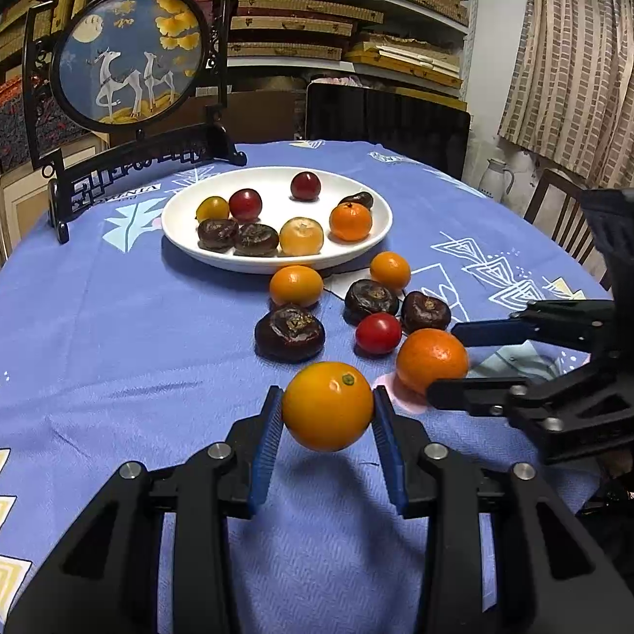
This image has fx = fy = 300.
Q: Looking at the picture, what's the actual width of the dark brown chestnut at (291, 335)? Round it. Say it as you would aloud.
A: Five centimetres.
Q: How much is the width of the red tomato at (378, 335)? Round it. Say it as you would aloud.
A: Three centimetres.
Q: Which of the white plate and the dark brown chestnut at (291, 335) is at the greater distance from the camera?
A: The white plate.
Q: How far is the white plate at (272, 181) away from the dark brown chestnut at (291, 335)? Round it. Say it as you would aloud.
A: Thirty centimetres.
